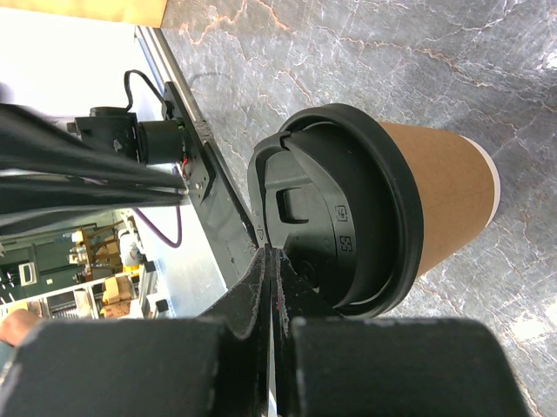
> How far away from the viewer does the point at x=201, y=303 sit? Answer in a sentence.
I'd say 60.0 cm.
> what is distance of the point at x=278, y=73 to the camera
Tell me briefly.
30.1 cm.
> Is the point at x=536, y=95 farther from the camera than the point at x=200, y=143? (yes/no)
no
